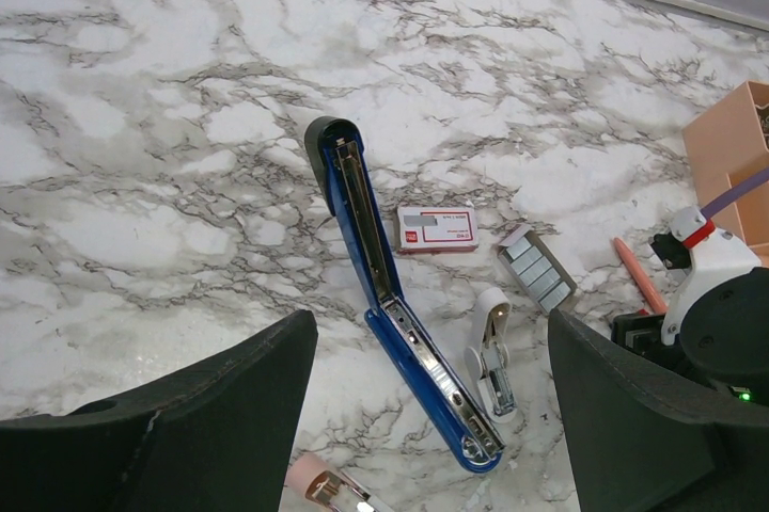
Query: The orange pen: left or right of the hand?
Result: right
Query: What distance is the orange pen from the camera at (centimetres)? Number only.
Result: 44.1
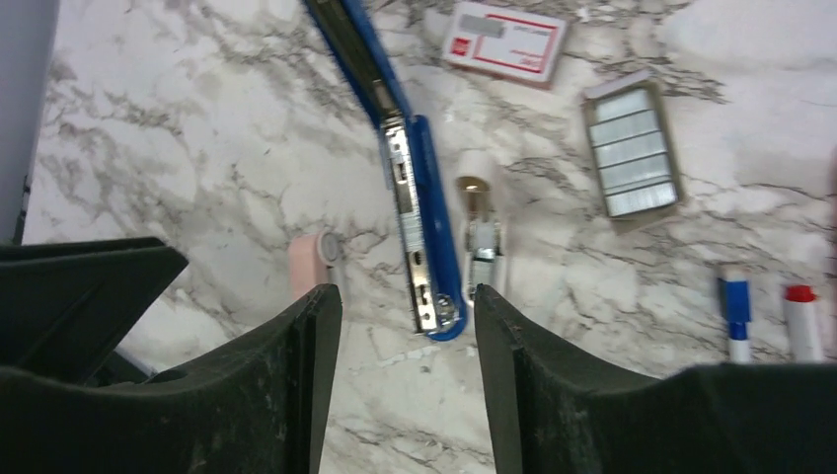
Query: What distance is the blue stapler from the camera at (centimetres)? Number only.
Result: 26.6
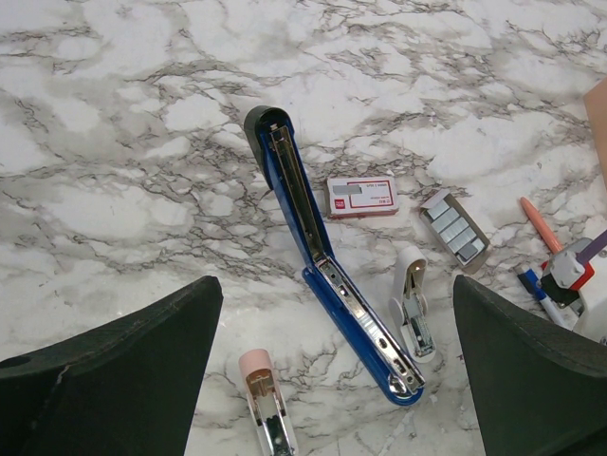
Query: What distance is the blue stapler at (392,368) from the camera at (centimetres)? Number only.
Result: 34.6
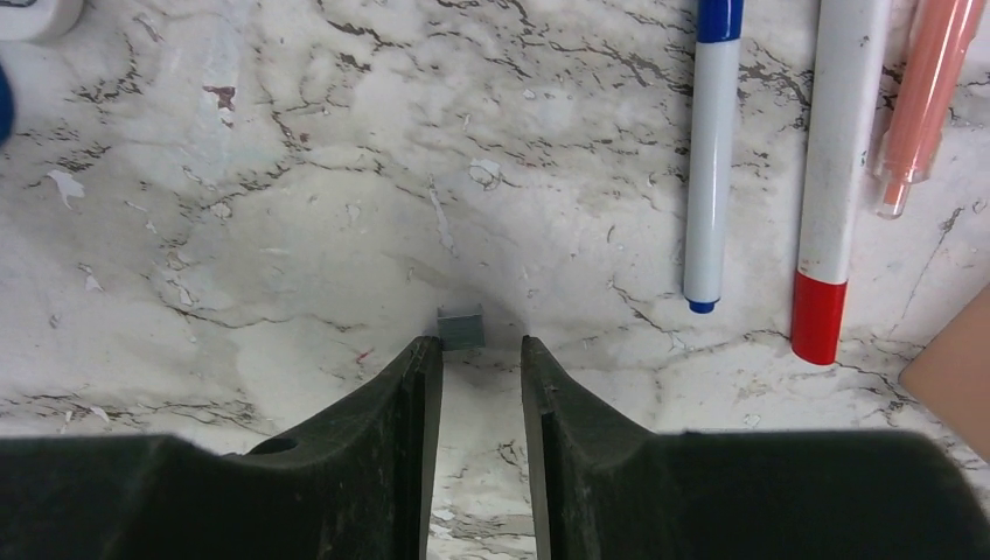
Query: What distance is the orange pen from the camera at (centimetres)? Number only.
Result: 11.5
